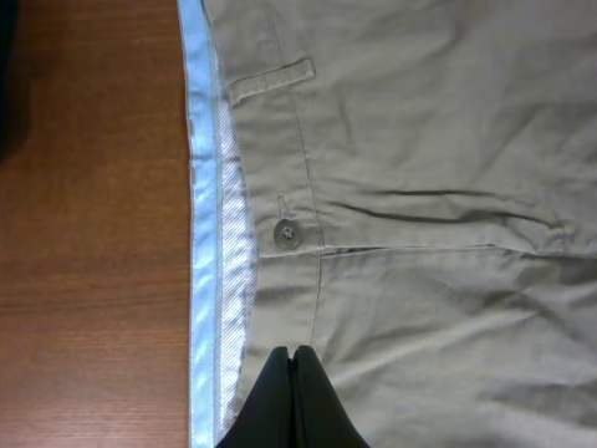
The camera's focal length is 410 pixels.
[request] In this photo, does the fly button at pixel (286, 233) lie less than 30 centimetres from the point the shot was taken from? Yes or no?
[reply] yes
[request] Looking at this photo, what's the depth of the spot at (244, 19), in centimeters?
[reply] 25.1 centimetres
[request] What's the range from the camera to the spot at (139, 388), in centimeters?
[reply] 24.5 centimetres
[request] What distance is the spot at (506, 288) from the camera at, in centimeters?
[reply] 23.6 centimetres
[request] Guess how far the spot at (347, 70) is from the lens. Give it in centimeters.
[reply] 24.6 centimetres
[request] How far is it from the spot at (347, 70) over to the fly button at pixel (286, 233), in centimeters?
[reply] 10.6 centimetres
